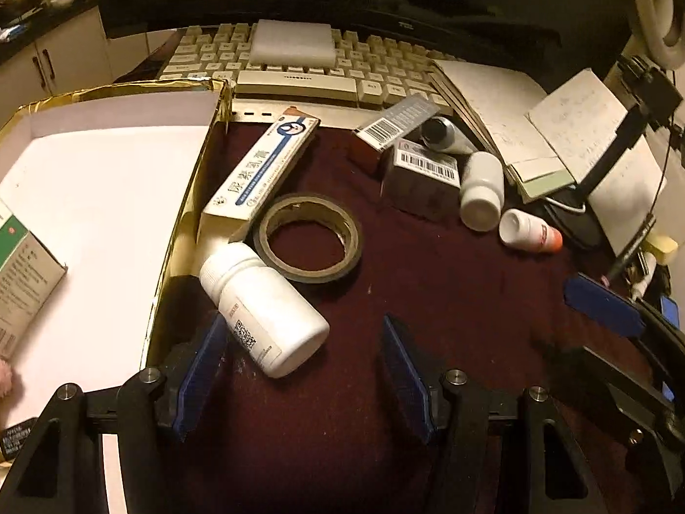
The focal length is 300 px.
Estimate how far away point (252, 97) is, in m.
0.237
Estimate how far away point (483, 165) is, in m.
0.186
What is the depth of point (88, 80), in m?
0.866
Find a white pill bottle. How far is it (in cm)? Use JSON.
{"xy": [273, 322], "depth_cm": 11.1}
